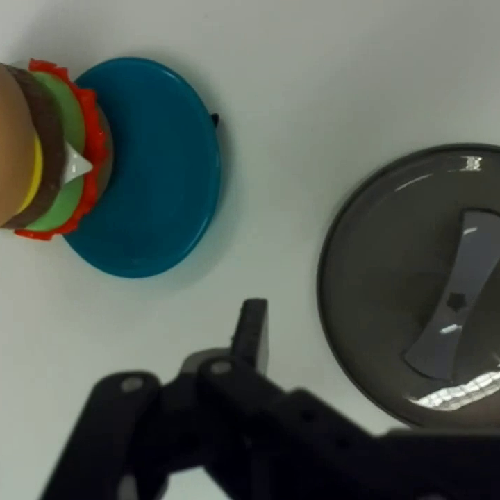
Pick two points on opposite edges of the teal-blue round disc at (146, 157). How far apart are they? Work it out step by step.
Actual size ~ 9.8 cm
Opposite edges: (138, 278), (154, 61)
Apparent size = sqrt((154 - 138)**2 + (278 - 61)**2) = 218 px
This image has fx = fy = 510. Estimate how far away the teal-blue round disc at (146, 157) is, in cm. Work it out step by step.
Distance = focal length * actual size / apparent size = 510 * 9.8 / 218 = 22.9 cm
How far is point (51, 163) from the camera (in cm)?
20.0
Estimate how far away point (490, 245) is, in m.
0.192
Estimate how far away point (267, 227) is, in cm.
22.5
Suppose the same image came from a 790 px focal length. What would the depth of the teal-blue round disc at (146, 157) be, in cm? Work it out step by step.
Distance = focal length * actual size / apparent size = 790 * 9.8 / 218 = 35.5 cm
